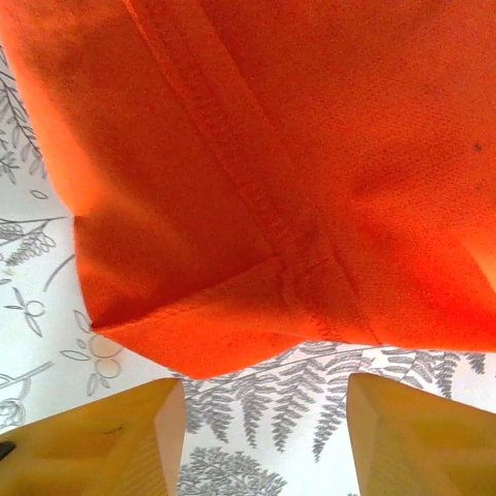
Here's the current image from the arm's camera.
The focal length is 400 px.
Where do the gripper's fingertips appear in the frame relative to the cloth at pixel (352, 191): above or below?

Below.

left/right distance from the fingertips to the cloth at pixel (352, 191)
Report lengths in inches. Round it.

Right: 1 in.

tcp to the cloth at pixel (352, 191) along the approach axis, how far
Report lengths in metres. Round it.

0.06 m.

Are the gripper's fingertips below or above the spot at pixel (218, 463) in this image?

Above.

